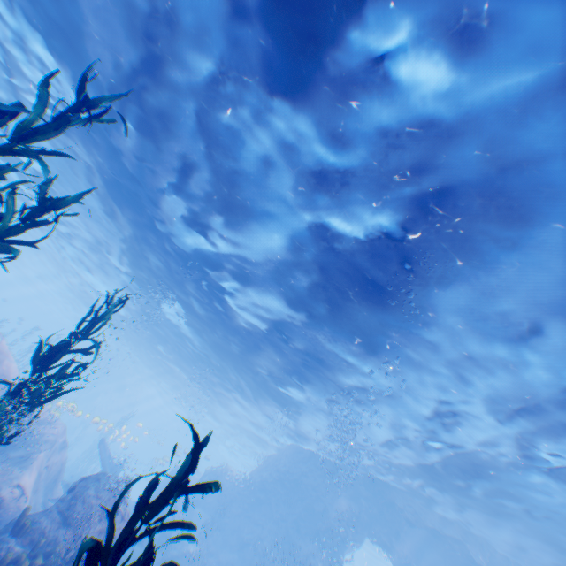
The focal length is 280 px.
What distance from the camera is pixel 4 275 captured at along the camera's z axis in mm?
66438

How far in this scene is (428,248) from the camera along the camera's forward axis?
736 centimetres

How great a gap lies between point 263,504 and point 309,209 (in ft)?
80.1

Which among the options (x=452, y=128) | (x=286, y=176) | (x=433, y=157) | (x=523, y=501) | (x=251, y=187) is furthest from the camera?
(x=523, y=501)

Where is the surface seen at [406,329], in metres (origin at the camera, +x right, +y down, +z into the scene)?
(4.17, 1.57, 9.55)

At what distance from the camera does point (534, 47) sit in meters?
4.39

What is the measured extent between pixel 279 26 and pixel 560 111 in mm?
5497

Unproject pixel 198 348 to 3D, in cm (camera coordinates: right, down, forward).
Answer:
(-684, 526, 2292)

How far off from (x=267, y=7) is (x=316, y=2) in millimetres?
1129

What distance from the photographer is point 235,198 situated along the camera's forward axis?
995cm

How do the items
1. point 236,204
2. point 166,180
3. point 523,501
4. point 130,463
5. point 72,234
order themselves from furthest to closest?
point 130,463
point 72,234
point 523,501
point 166,180
point 236,204

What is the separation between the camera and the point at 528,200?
18.5 ft

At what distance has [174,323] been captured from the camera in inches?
874

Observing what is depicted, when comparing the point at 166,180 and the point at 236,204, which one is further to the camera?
the point at 166,180

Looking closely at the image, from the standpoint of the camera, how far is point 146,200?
1311 cm

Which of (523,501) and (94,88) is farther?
(523,501)

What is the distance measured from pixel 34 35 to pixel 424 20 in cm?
1324

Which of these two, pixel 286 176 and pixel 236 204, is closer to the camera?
pixel 286 176

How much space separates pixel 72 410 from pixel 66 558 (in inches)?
581

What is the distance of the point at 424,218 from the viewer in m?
6.93

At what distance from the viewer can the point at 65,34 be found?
9344 mm

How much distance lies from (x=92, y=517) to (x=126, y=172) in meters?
12.8

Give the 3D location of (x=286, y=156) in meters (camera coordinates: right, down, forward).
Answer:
(0.11, -3.52, 7.84)
